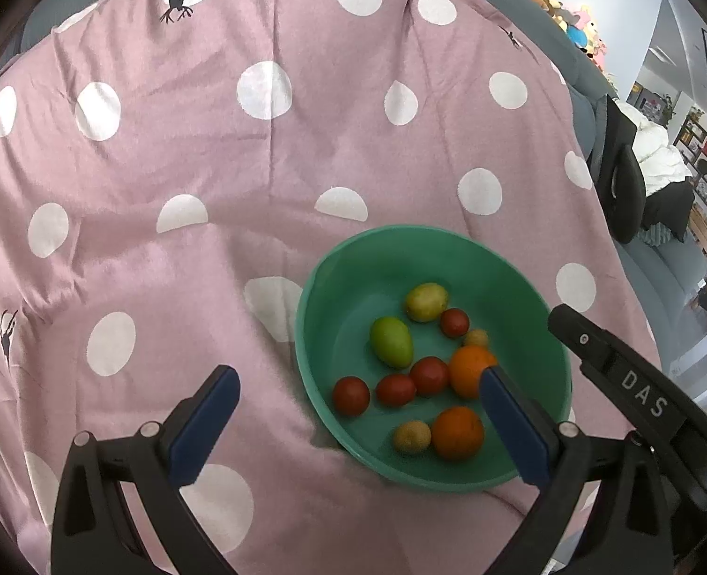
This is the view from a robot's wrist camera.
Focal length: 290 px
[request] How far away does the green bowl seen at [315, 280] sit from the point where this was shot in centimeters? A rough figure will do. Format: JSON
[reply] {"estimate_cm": 19}
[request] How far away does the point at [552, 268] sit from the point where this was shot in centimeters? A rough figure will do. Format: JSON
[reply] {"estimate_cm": 33}
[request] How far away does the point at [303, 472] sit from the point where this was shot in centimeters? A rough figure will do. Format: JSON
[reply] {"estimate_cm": 16}
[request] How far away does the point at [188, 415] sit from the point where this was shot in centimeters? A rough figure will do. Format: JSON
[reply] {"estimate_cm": 7}
